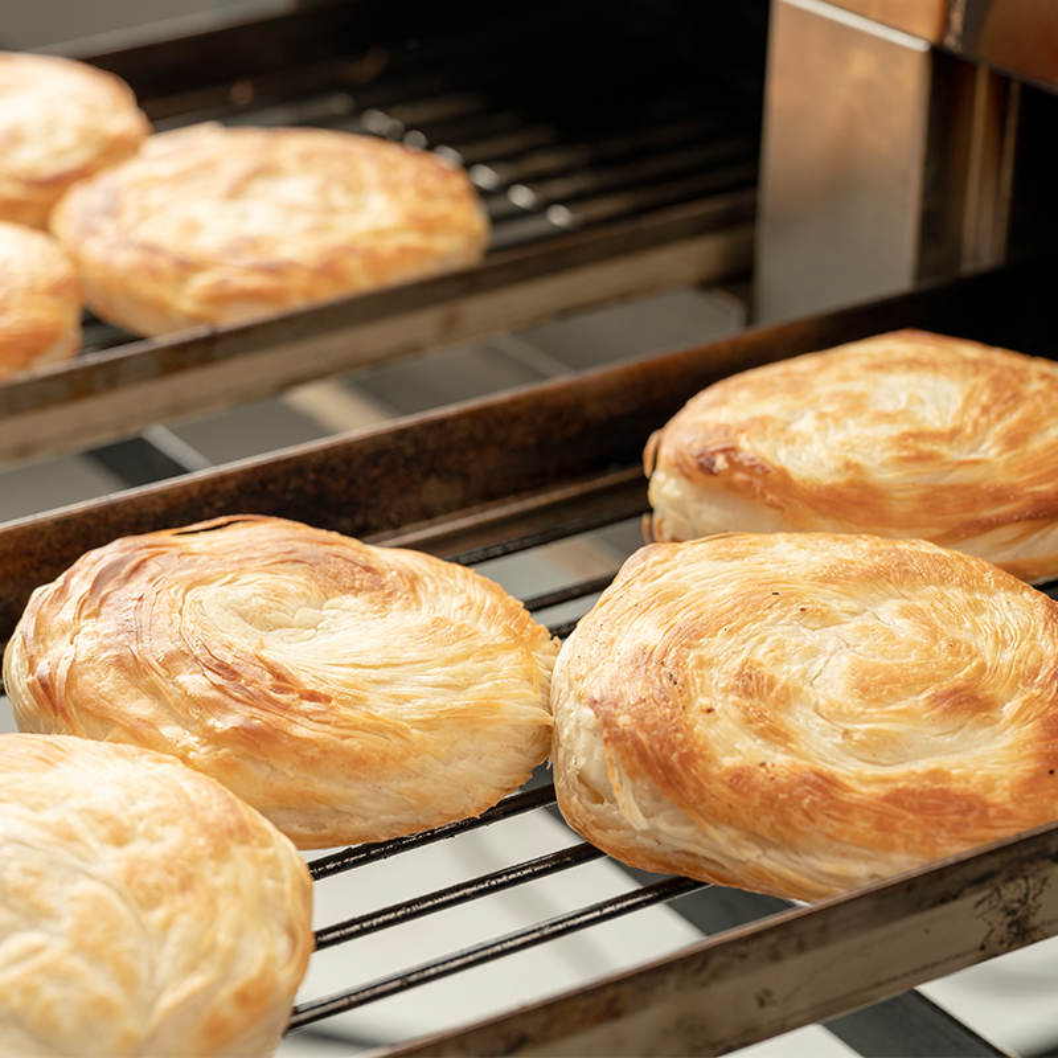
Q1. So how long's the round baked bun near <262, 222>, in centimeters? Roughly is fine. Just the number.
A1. 12

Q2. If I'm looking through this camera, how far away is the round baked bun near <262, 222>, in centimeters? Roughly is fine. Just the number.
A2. 66

